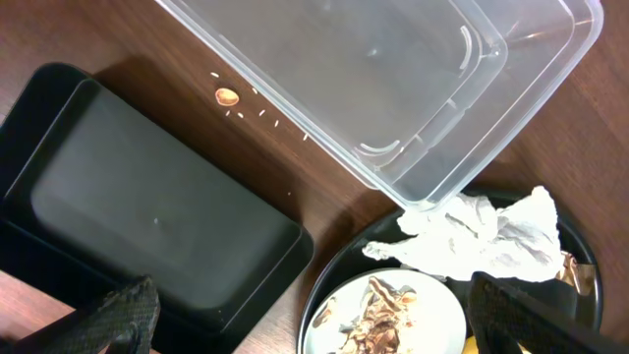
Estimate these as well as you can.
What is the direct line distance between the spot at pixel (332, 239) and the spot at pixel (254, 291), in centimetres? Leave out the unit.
10.4
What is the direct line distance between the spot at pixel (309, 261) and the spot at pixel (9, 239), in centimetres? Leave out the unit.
28.2
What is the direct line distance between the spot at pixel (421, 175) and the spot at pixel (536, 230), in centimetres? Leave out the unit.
15.7
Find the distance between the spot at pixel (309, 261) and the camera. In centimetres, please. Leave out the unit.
32.0
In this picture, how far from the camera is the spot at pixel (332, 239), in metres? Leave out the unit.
0.344
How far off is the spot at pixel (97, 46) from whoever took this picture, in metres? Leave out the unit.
0.278
